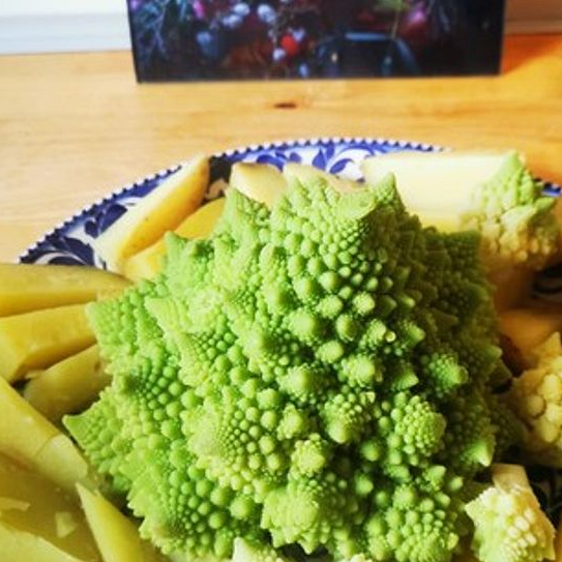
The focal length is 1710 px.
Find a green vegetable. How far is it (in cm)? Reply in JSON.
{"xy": [303, 383], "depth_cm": 54.9}
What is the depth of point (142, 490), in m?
0.572
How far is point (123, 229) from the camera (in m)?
0.675
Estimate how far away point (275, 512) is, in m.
0.555
